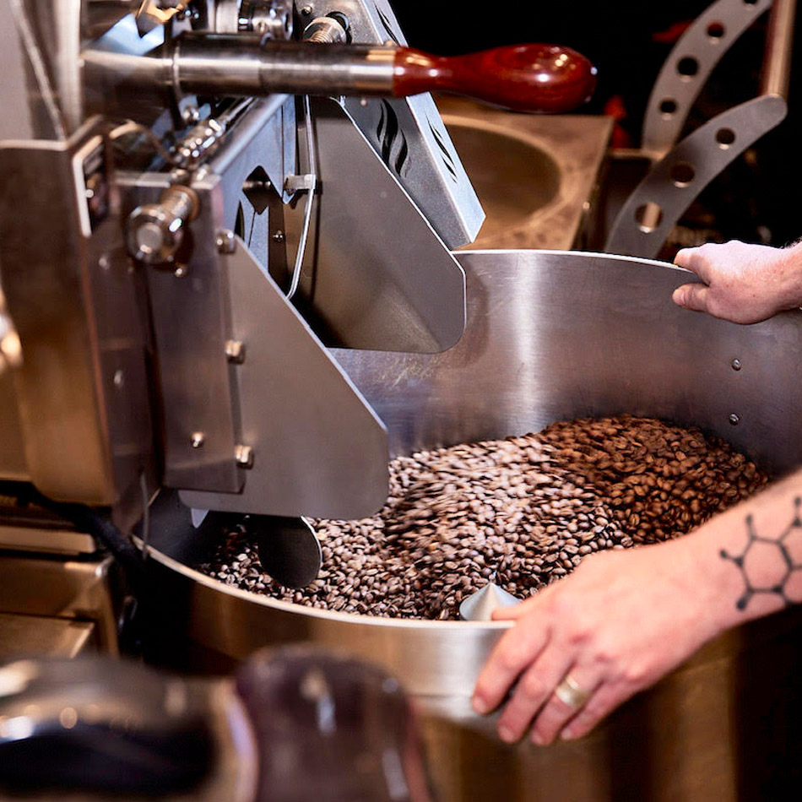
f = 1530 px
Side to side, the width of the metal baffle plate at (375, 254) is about 11cm.
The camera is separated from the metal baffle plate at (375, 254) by 119cm.
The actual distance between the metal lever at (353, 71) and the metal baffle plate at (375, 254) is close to 30cm.
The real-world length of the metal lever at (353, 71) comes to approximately 30cm.
